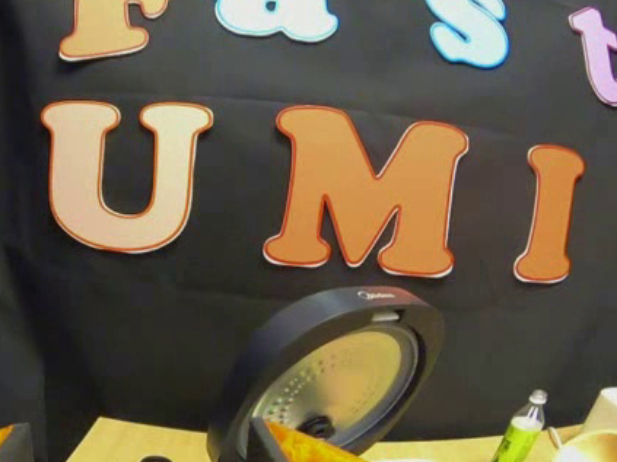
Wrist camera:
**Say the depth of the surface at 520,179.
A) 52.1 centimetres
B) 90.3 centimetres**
B

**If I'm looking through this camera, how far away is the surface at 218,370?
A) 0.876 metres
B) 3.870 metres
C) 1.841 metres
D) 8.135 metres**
A

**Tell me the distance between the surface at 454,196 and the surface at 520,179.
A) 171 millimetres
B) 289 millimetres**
A

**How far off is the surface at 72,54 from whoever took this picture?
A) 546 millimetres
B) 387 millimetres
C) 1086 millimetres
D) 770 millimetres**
D

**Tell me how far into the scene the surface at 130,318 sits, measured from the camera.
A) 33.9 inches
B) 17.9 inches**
A

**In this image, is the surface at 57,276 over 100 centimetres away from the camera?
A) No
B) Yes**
A

